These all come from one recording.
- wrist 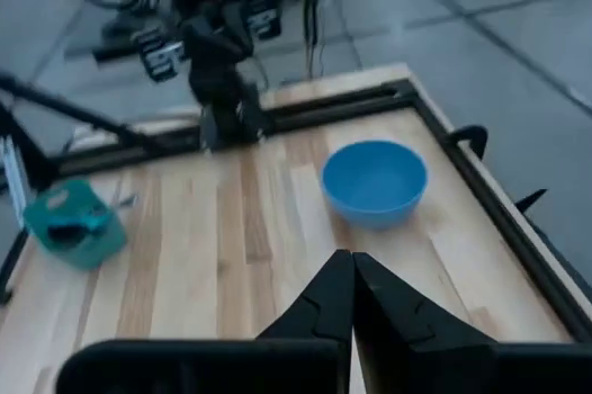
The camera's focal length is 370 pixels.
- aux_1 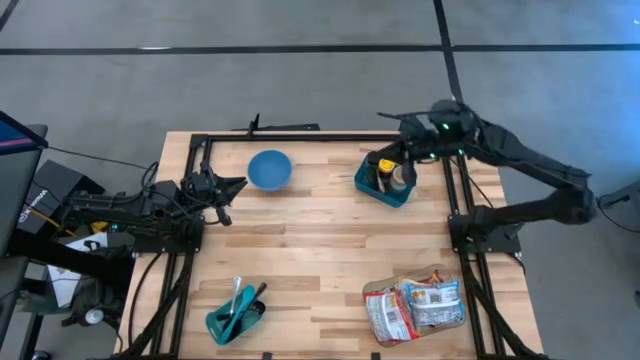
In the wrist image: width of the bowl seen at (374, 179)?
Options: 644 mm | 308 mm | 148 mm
148 mm
